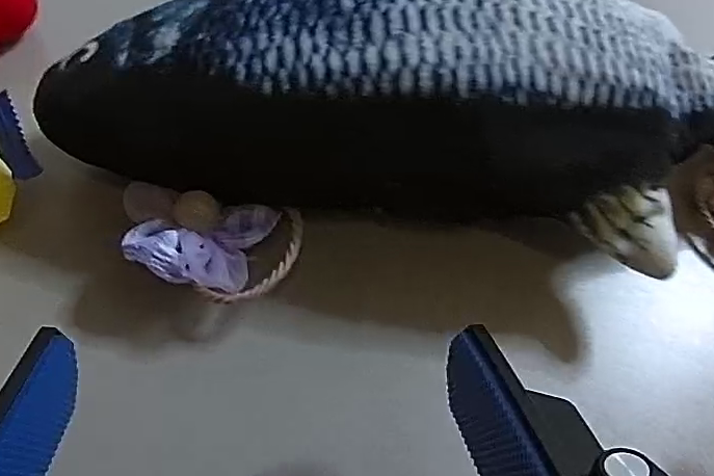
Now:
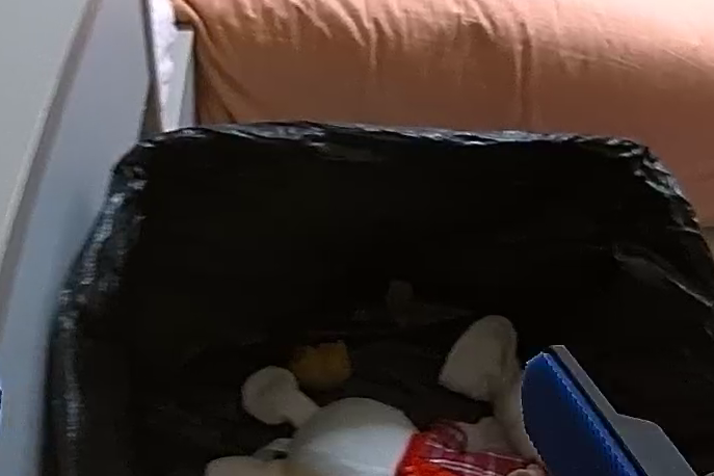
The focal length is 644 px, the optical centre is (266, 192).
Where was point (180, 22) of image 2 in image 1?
hidden
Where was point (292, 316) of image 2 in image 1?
out of view
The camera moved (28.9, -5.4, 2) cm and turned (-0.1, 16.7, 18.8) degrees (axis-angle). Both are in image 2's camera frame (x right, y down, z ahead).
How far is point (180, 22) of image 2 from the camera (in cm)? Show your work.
Match in image 1: hidden, so can't triangulate
Depth by eye ≈ 80.5 cm
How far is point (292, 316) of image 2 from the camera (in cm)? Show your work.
Match in image 1: out of view, so can't triangulate
Depth by eye ≈ 44.0 cm
